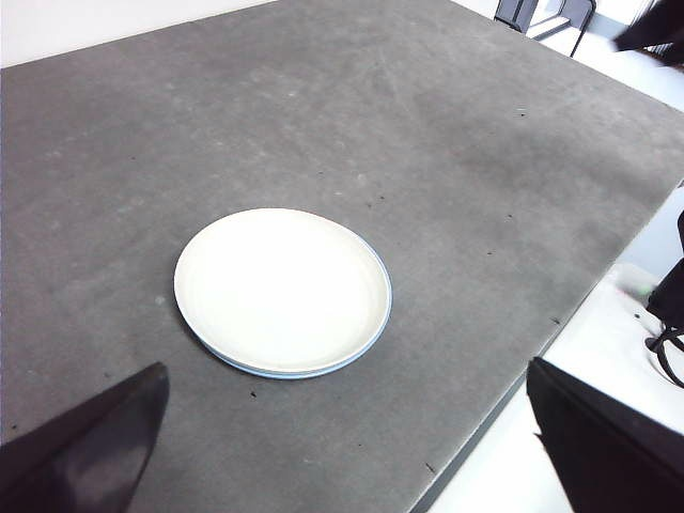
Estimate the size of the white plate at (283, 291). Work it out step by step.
True size ≈ 21.0 cm
Edge pixels: (175, 293), (390, 293)
Size in the image = 390 - 175 = 215 px
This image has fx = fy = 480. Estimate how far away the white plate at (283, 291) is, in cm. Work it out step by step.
Distance = focal length * true size / size in the image = 480 * 21.0 / 215 = 46.9 cm
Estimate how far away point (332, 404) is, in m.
0.42
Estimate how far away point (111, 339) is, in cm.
43.5
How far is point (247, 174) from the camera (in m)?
0.61
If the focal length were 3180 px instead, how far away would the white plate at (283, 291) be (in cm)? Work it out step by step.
Distance = focal length * true size / size in the image = 3180 * 21.0 / 215 = 310.6 cm
